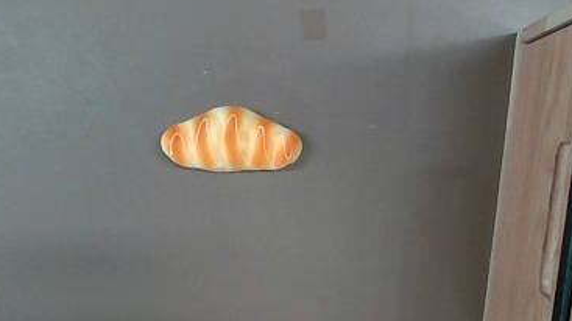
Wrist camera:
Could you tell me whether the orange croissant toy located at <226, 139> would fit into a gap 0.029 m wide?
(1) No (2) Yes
(1) No
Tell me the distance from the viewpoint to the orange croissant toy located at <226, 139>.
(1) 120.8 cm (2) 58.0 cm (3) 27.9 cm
(2) 58.0 cm
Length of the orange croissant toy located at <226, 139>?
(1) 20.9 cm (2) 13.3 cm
(2) 13.3 cm
